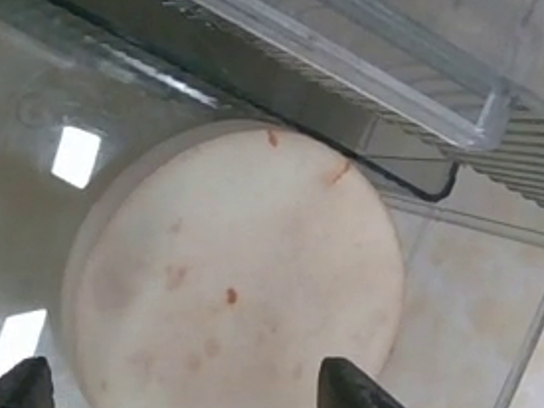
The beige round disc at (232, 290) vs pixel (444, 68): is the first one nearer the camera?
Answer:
no
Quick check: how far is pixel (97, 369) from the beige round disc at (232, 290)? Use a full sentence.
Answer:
Pixel (97, 369) and the beige round disc at (232, 290) sit about 3.6 centimetres from each other.
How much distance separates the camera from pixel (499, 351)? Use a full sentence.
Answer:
From the viewpoint of this photo, pixel (499, 351) is 27.2 centimetres away.
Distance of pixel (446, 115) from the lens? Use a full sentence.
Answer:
Relative to the camera, pixel (446, 115) sits at a depth of 10.8 centimetres.
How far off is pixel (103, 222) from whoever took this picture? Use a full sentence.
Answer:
Relative to the camera, pixel (103, 222) sits at a depth of 18.6 centimetres.
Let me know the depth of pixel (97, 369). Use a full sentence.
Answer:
From the lens, pixel (97, 369) is about 18.8 centimetres away.
